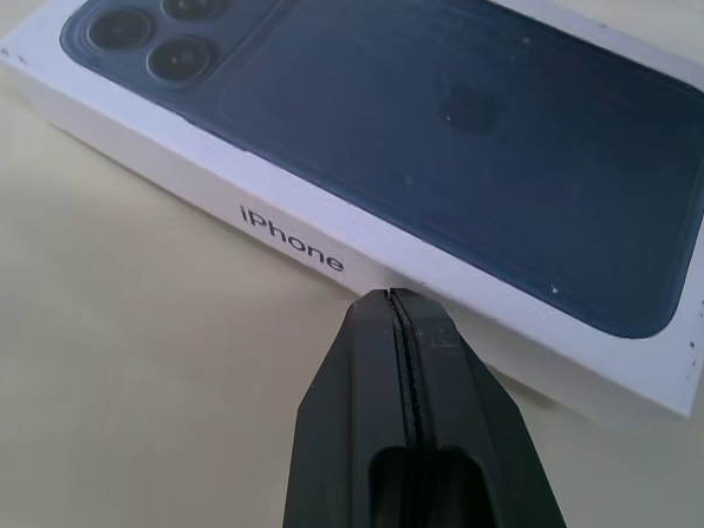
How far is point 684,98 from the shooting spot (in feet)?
0.37

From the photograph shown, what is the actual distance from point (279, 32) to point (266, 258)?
0.06 meters

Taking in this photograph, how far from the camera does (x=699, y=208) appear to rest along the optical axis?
0.10 meters

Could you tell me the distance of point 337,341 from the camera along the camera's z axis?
7.7cm

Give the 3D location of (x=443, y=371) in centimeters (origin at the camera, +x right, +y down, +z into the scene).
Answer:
(1.3, 1.5, 6.6)

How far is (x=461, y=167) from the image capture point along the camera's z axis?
10.2 cm

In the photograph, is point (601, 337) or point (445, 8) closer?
point (601, 337)

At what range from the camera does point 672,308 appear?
0.09 meters

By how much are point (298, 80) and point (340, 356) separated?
0.07 meters

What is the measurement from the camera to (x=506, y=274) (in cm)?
9.2

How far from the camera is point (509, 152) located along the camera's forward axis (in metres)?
0.10

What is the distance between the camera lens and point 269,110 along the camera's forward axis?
0.342 ft

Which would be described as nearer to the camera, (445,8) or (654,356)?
(654,356)

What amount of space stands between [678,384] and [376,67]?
0.300 ft

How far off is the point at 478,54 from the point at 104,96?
0.09 meters

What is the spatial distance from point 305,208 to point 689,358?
0.08 m

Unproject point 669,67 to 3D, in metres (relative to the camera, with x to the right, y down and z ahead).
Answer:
(0.080, -0.050, 0.117)

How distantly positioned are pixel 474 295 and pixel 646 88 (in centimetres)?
7.5

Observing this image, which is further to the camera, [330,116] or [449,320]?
[330,116]

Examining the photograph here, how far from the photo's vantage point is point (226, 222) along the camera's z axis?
11.2 centimetres

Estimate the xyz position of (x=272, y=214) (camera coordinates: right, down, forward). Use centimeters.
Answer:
(-1.7, -1.0, 9.7)
